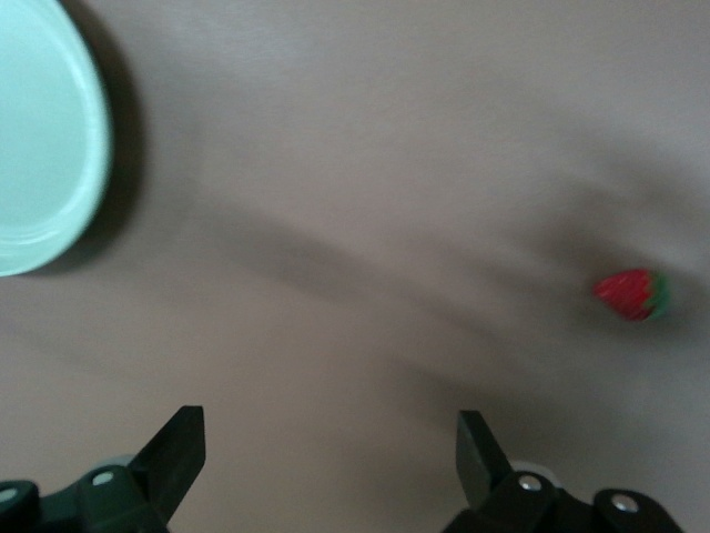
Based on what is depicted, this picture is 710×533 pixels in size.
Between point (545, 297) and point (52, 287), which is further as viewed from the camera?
point (52, 287)

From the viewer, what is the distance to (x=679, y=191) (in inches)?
9.66

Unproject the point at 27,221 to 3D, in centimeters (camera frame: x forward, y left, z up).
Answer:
(28.3, 22.0, 3.3)

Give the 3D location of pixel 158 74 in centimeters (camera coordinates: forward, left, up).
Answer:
(25.7, 12.1, 11.8)

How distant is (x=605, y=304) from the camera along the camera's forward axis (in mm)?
268

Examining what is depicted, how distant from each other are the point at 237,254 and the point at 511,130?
0.609 feet

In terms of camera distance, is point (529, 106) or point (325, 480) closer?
point (529, 106)

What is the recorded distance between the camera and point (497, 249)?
265mm

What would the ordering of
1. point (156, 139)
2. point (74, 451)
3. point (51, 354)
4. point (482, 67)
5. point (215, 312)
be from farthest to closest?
1. point (74, 451)
2. point (51, 354)
3. point (215, 312)
4. point (156, 139)
5. point (482, 67)

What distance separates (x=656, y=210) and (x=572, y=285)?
0.06 meters

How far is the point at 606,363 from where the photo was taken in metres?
0.28

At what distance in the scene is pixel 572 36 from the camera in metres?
0.23

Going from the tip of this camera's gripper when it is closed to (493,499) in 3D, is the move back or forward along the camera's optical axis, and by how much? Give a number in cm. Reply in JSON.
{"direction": "back", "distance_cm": 6.5}

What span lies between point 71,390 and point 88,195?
6.31 inches

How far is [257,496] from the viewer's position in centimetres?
33.7

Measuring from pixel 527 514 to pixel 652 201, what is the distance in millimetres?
226

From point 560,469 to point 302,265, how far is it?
0.23 meters

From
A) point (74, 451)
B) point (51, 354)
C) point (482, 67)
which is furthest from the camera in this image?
point (74, 451)

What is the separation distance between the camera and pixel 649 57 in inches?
9.00

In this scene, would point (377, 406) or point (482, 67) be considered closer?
point (482, 67)

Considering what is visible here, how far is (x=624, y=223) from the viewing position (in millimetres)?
253

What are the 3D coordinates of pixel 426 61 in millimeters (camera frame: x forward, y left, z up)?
(241, -38, 118)

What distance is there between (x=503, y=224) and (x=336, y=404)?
167 mm

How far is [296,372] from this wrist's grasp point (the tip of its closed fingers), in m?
0.14

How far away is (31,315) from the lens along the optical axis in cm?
31.3

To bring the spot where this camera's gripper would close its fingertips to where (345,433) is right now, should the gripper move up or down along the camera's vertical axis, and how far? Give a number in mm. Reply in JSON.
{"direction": "down", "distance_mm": 56}

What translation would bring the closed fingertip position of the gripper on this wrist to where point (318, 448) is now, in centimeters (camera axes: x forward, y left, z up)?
(15.4, 1.9, -6.9)
